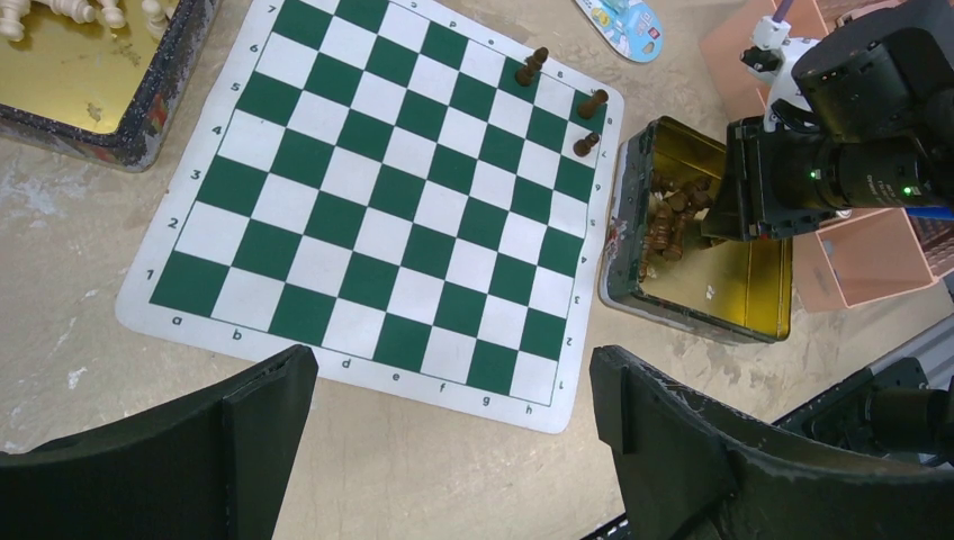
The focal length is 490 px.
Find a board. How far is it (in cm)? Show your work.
Pixel: (376, 231)
Endpoints: (189, 144), (602, 244)
Size in the image = √((602 − 189)² + (244 − 144)²) = 425 px
Actual size ≈ 33.5 cm
Depth = focal length × actual size / size in the image = 490 × 33.5 / 425 = 38.6 cm
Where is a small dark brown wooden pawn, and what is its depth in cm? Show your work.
Pixel: (534, 61)
Endpoints: (519, 84), (544, 48)
Size in the image = √((544 − 519)² + (84 − 48)²) = 44 px
Actual size ≈ 3.9 cm
Depth = focal length × actual size / size in the image = 490 × 3.9 / 44 = 43.4 cm
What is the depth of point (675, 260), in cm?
45.7
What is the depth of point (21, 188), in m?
0.296
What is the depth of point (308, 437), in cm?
32.8
